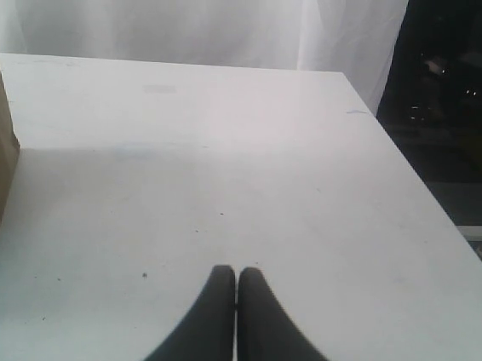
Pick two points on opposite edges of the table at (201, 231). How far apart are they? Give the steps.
Physical size ≈ 42.5 cm
Endpoints: (0, 231), (457, 231)
Apparent size = 457 - 0 = 457 px
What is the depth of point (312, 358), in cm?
7.4
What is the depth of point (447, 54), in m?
2.173
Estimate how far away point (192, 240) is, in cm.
37.5
